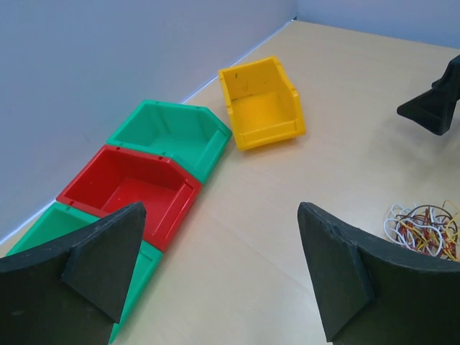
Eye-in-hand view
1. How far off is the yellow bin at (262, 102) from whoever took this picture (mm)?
584 mm.
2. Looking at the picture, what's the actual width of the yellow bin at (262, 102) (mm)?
119 mm.
